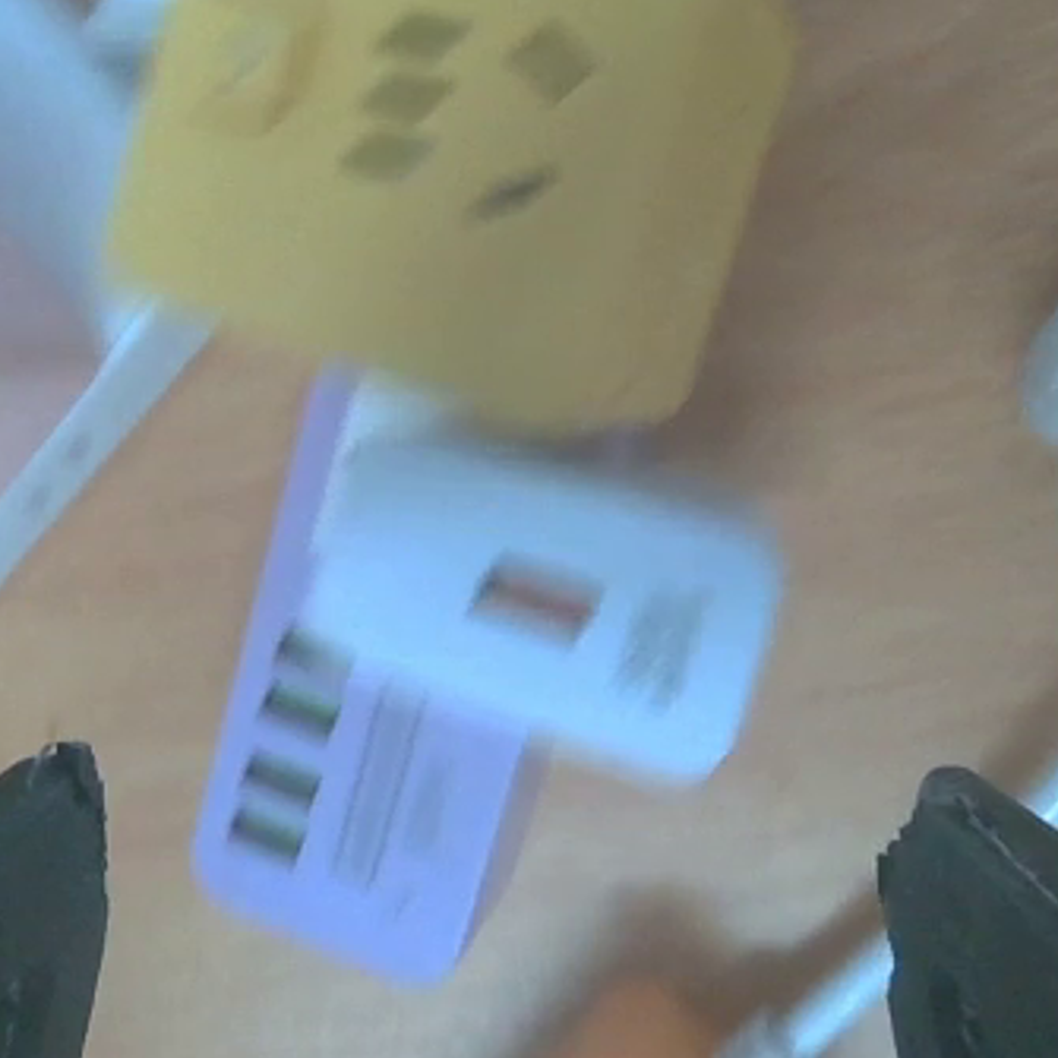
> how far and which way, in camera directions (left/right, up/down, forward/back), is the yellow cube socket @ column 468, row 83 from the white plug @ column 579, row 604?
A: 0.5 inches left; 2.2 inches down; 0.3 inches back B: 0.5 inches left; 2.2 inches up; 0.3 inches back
B
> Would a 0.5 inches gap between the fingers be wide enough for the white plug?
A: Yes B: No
B
